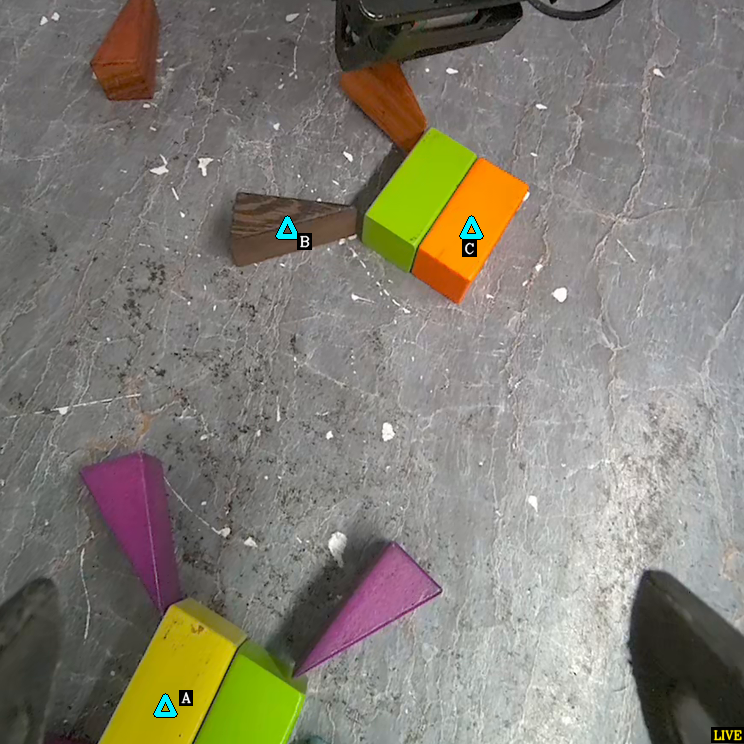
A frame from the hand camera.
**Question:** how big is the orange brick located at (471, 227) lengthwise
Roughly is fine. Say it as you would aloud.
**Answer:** Seven centimetres.

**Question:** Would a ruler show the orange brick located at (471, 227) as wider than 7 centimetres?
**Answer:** No.

